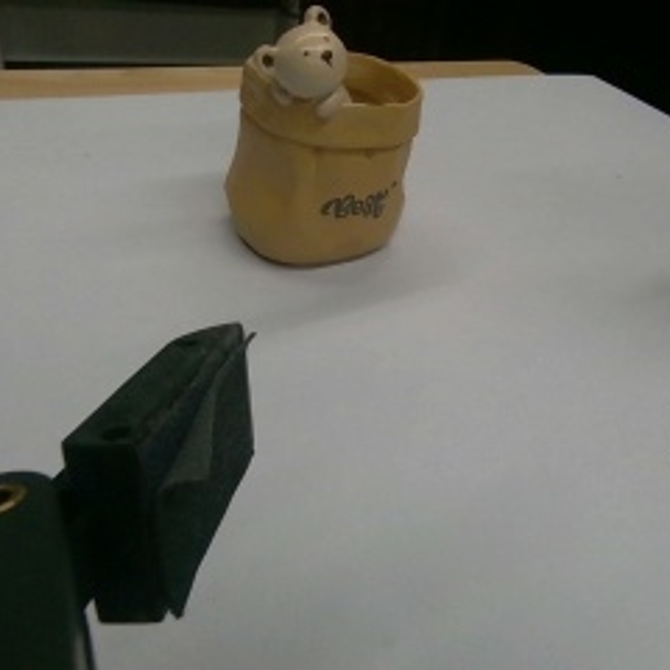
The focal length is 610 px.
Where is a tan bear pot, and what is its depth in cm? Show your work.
Position in the image: (316, 174)
Edge pixels: (235, 145), (403, 170)
Size in the image = sqrt((403 - 235)^2 + (170 - 145)^2) = 170 px
Actual size: about 7.5 cm
Depth = focal length * actual size / size in the image = 610 * 7.5 / 170 = 26.9 cm
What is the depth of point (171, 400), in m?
0.07
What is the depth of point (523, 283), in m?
0.31
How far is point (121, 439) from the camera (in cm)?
6.7
